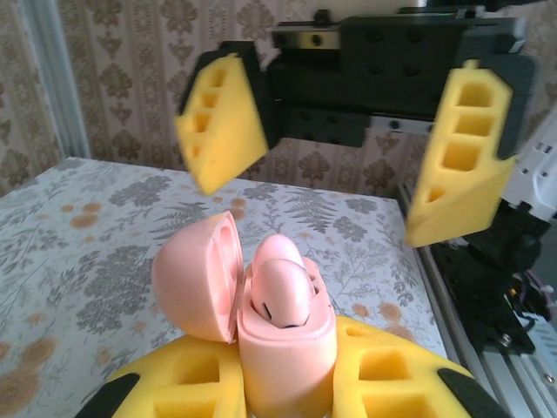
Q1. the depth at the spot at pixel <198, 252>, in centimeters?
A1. It's roughly 7 cm from the lens.

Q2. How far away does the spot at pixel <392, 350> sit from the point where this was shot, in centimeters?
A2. Estimated at 7 cm.

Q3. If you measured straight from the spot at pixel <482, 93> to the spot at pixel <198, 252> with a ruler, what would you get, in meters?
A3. Estimated: 0.11 m.

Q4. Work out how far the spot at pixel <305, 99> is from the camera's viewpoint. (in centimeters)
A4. It's roughly 19 cm from the lens.

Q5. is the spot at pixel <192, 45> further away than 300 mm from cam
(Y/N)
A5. Y

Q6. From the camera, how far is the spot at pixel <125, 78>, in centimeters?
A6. Estimated at 68 cm.

